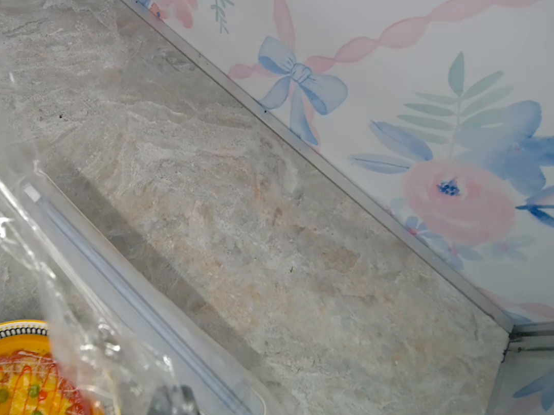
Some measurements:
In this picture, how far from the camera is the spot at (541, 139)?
About 47.6 cm.
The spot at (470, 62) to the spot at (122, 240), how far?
About 44.5 cm.
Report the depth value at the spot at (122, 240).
About 41.4 cm.
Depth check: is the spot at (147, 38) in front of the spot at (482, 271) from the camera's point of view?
Yes.
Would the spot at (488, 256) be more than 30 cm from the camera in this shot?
Yes.
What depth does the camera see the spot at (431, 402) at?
About 53.7 cm.
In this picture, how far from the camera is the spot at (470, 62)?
About 45.0 cm.
